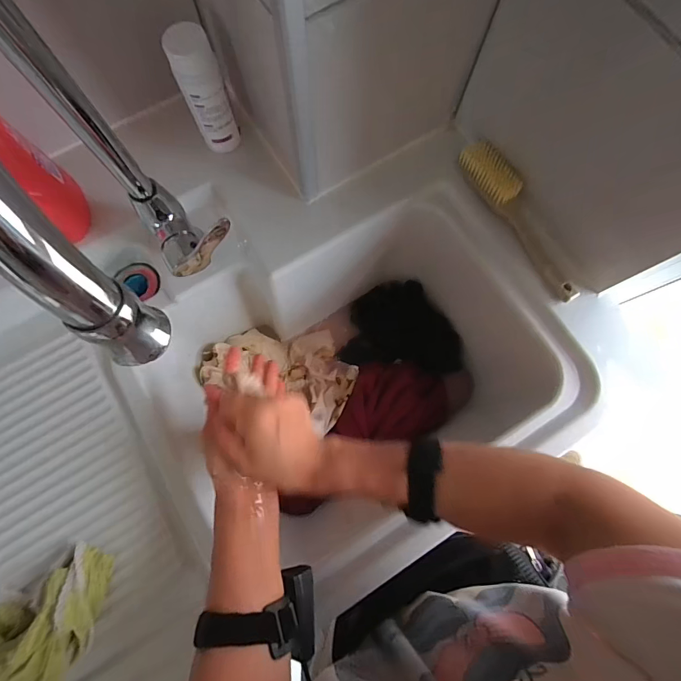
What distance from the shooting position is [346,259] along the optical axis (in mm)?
546

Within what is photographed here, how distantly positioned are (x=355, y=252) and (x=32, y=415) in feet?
1.519

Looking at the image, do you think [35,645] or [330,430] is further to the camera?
[330,430]

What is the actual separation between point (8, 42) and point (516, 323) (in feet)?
1.695

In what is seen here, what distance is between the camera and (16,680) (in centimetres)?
34.6

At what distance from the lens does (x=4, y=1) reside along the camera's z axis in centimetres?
19.7

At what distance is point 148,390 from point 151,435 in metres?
0.055

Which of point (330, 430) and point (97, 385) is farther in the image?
point (330, 430)

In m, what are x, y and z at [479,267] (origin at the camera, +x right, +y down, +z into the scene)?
(0.185, -0.097, 0.503)

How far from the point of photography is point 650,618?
0.177 metres

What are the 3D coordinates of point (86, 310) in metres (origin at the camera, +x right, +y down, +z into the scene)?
(-0.095, -0.011, 0.141)

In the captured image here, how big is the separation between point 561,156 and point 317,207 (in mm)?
284

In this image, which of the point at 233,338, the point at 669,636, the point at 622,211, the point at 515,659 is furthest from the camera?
the point at 233,338

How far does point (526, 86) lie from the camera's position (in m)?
0.416

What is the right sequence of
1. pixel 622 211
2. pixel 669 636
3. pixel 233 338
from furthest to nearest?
pixel 233 338, pixel 622 211, pixel 669 636

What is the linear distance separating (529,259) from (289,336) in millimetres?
375

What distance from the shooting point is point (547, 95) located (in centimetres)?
40.2

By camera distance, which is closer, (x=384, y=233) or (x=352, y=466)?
(x=352, y=466)

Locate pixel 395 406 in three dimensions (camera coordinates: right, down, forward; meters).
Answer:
(0.083, 0.099, 0.567)

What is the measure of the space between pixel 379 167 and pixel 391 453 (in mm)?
354

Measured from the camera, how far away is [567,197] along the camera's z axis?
0.441 meters

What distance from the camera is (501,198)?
18.12 inches

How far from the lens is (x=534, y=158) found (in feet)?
1.436
